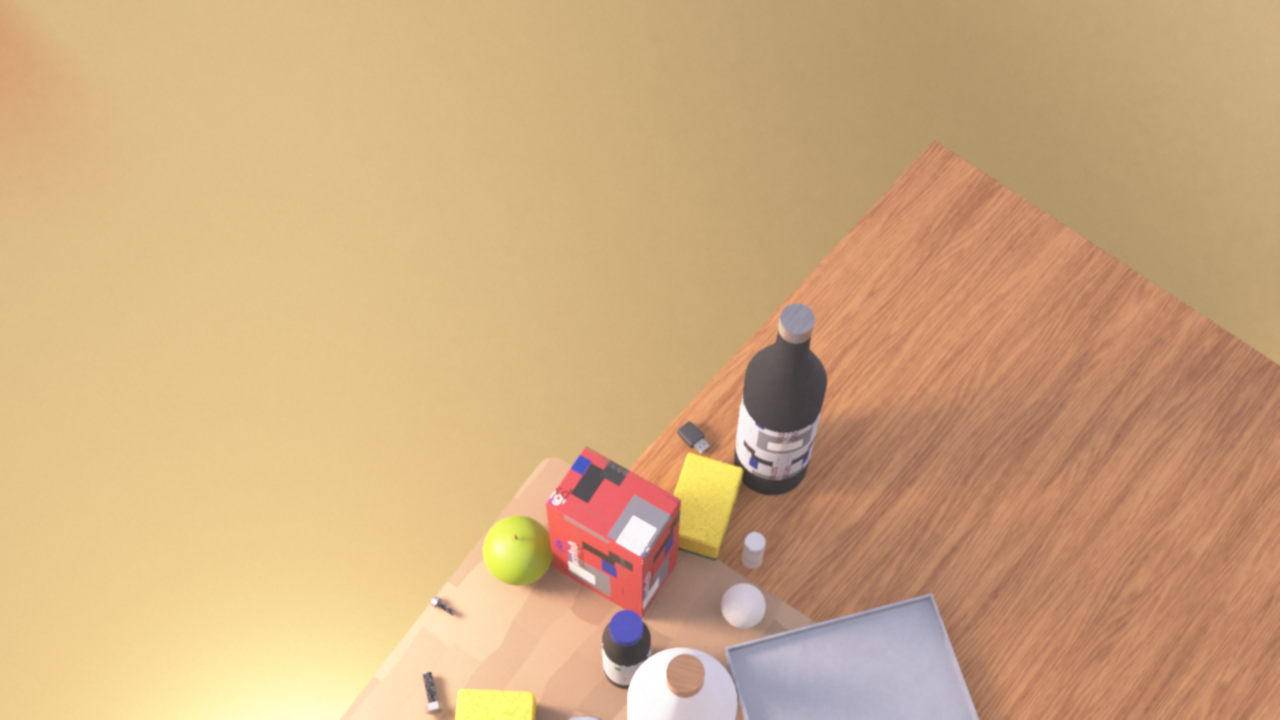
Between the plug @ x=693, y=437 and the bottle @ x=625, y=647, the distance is 0.3 meters.
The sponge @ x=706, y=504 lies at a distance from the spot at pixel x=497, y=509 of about 0.8 meters.
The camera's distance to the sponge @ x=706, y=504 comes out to 1.6 meters.
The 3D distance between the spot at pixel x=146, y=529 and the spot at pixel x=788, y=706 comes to 1.1 meters.
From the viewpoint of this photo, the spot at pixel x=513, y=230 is 2.5 meters away.
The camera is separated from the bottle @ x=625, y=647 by 1.4 meters.
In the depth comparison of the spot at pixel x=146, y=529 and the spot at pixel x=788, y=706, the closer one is the spot at pixel x=788, y=706.
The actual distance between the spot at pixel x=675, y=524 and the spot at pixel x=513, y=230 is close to 1.1 meters.
